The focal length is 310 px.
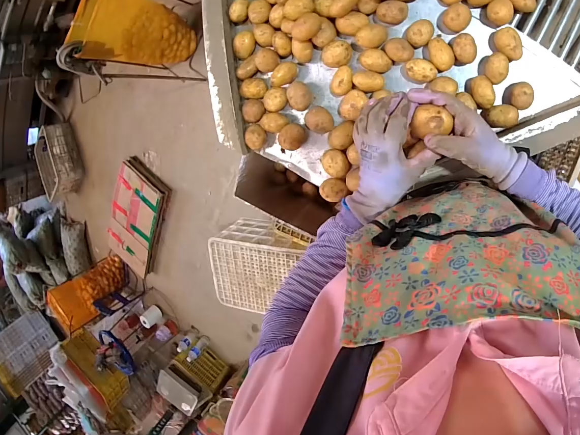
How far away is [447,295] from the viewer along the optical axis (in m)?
0.20

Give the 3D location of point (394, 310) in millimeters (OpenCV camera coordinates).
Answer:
(78, 74, 226)

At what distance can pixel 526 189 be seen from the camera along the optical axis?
29.6 centimetres

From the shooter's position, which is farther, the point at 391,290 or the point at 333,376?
the point at 391,290

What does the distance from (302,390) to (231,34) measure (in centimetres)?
63.1

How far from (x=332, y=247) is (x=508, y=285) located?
9.46 inches

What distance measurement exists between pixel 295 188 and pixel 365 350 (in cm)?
84.6

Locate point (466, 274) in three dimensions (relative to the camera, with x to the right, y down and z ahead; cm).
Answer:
(13.2, 4.6, 20.9)

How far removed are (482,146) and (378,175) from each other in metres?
0.13

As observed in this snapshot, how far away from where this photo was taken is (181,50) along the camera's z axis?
4.719ft

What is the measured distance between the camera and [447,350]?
0.17 m

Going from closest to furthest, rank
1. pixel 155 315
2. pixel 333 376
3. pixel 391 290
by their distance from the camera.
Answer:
1. pixel 333 376
2. pixel 391 290
3. pixel 155 315

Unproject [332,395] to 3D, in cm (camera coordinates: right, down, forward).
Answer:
(2.3, 12.9, 20.0)

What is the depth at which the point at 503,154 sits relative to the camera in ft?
0.99

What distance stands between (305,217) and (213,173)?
36.59 inches

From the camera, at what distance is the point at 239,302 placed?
149.6 cm

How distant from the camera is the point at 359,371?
20.5cm

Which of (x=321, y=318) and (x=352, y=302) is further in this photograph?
(x=321, y=318)

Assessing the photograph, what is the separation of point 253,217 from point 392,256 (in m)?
1.43

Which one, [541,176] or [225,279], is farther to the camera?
[225,279]

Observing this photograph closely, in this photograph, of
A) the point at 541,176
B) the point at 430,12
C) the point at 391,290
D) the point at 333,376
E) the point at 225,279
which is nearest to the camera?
the point at 333,376

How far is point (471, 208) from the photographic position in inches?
11.73

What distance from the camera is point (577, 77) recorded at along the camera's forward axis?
0.34m
